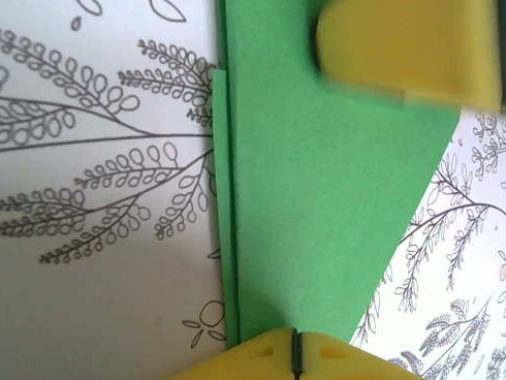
the green paper at column 333, row 163 lateral offset from jaws = Right by 9 mm
the green paper at column 333, row 163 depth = 100 mm
Image up/down needed from the gripper's centerline for the green paper at column 333, row 163 = Up
